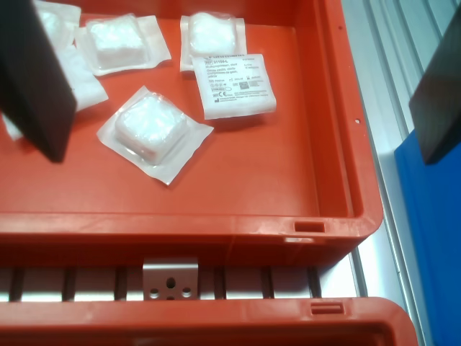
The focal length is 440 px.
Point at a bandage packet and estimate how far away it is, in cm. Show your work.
Position in the image: (148, 131)
Edges: (132, 163), (173, 104)
Size in the image = √((173 − 132)² + (163 − 104)²) = 72 px
Actual size ≈ 6.5 cm
Depth = focal length × actual size / size in the image = 440 × 6.5 / 72 = 39.7 cm
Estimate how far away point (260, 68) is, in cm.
43.2
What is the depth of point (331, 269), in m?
0.380
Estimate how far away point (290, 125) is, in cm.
44.3
